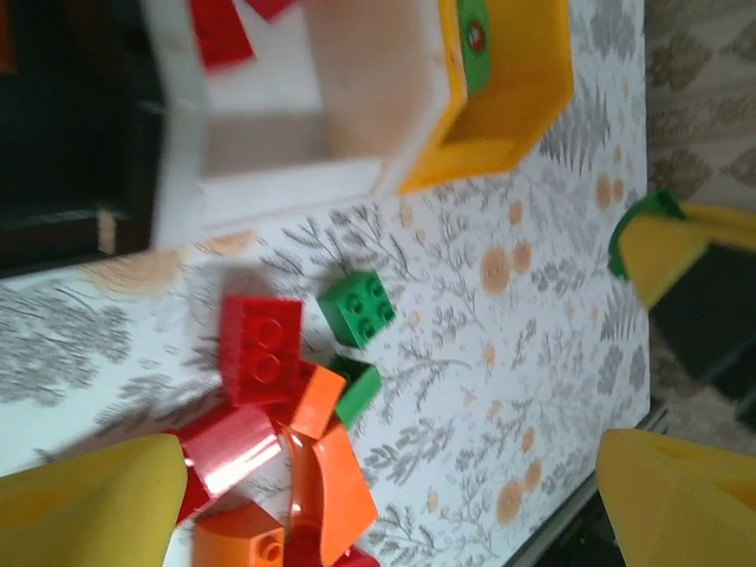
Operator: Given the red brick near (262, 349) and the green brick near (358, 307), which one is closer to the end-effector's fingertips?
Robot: the red brick
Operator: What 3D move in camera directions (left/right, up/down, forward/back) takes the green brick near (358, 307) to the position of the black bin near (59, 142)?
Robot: left 10.7 cm, up 6.5 cm and back 7.9 cm
